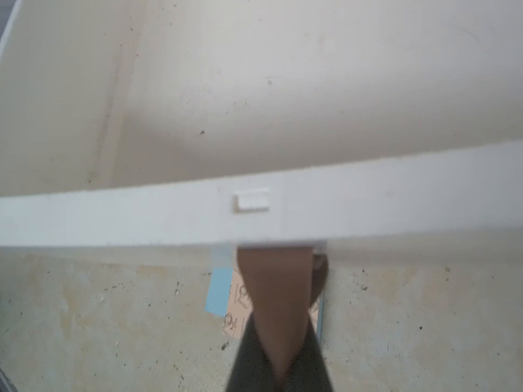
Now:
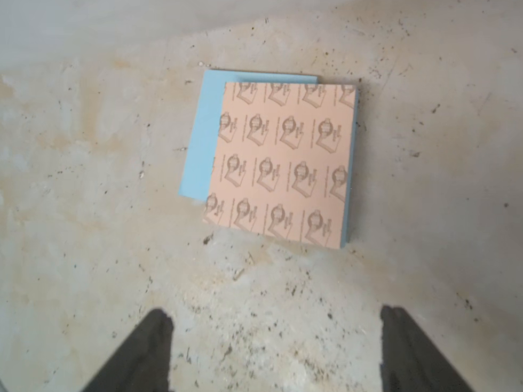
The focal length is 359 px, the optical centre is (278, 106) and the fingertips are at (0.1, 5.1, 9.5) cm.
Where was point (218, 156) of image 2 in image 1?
[233, 284]
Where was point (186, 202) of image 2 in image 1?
[209, 316]
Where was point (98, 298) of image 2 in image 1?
out of view
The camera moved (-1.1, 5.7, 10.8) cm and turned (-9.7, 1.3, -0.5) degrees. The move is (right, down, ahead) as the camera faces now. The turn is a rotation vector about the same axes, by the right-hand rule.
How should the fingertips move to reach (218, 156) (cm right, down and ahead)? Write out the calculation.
In image 1: (233, 284)
Lens distortion: small, but non-square pixels can throw off triangulation
Depth ≈ 20.4 cm
Right of the camera = (x - centre x) * depth / focal length = (218 - 278) * 20.4 / 359 = -3.4 cm
Down from the camera = (y - centre y) * depth / focal length = (156 - 106) * 20.4 / 359 = 2.8 cm
Offset = (right, down, depth) - fingertips = (-3.4, 2.8, 20.4) - (0.1, 5.1, 9.5) = (-3.5, -2.3, 10.9) cm
Between the fingers? no
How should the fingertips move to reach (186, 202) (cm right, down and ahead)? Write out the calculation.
In image 1: (209, 316)
Lens distortion: small, but non-square pixels can throw off triangulation
Depth ≈ 21.6 cm
Right of the camera ≈ -5.5 cm
Down from the camera ≈ 5.4 cm
Offset = (right, down, depth) - fingertips = (-5.5, 5.4, 21.6) - (0.1, 5.1, 9.5) = (-5.6, 0.3, 12.1) cm
Between the fingers? no
